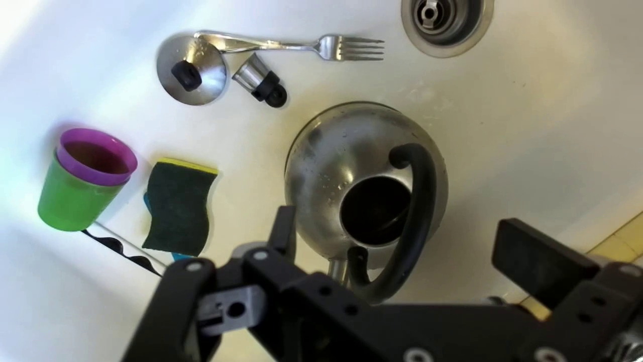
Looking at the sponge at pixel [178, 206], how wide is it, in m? approx. 0.076 metres
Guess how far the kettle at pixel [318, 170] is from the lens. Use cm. approx. 36.7 centimetres
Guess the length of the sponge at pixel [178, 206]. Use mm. approx. 118 millimetres
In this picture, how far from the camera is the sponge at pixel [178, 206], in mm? approx. 449 millimetres
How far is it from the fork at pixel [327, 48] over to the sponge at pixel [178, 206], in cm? approx. 25.8 centimetres
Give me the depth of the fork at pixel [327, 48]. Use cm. approx. 42.2 centimetres
